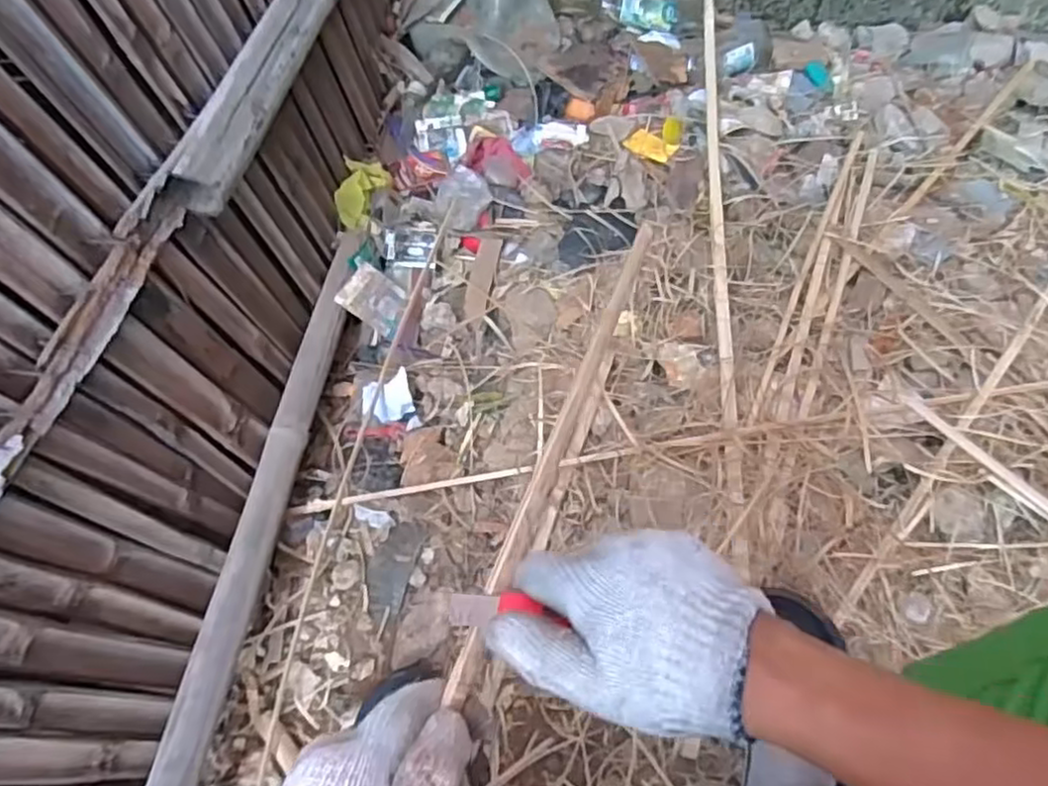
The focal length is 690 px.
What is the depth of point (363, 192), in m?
0.975
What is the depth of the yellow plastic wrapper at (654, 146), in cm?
110.4
